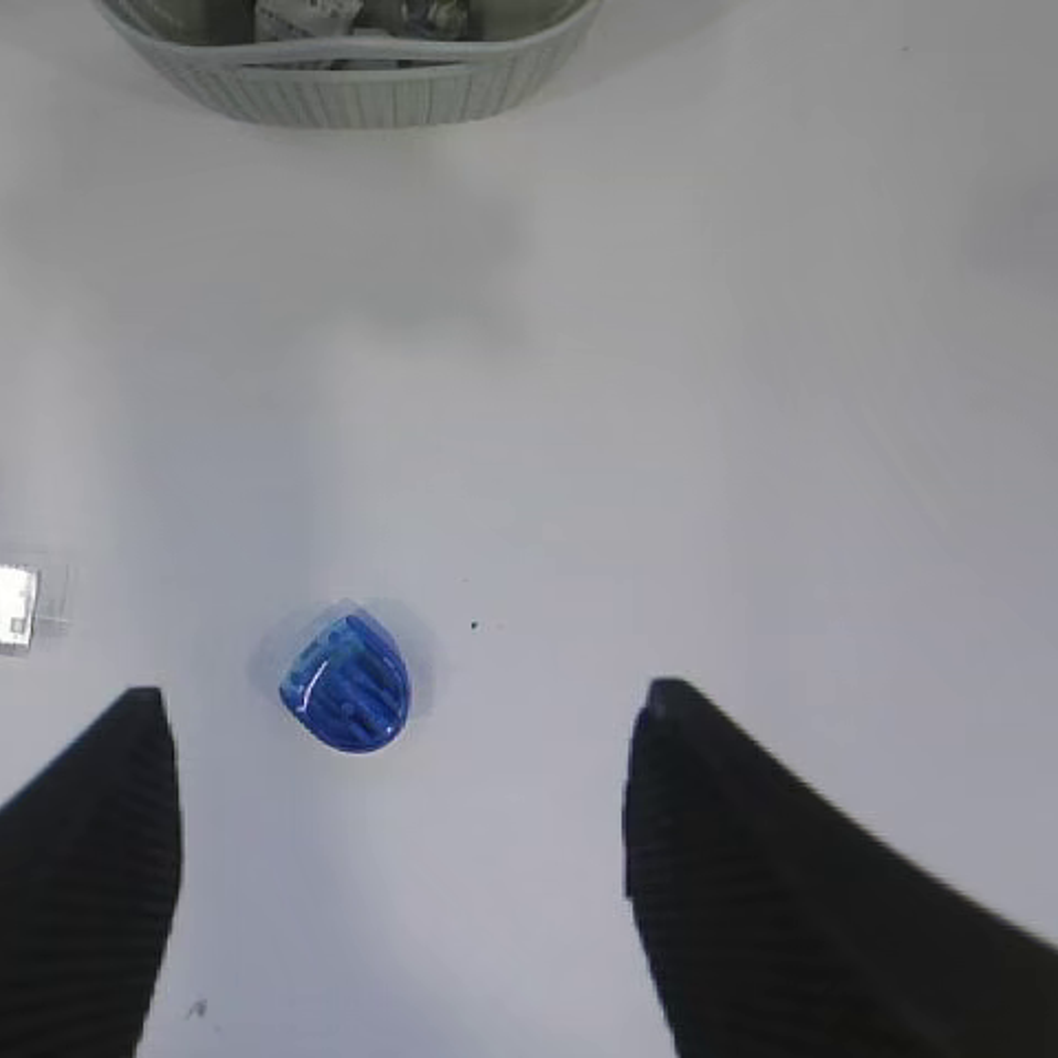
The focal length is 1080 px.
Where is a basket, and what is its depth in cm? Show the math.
Location: (448, 82)
Opposite edges: (150, 63), (563, 63)
Apparent size = 563 - 150 = 413 px
Physical size ≈ 11.5 cm
Distance = focal length * physical size / apparent size = 1080 * 11.5 / 413 = 30.1 cm
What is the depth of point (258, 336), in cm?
37.2
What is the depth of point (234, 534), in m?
0.371
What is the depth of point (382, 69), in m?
0.289
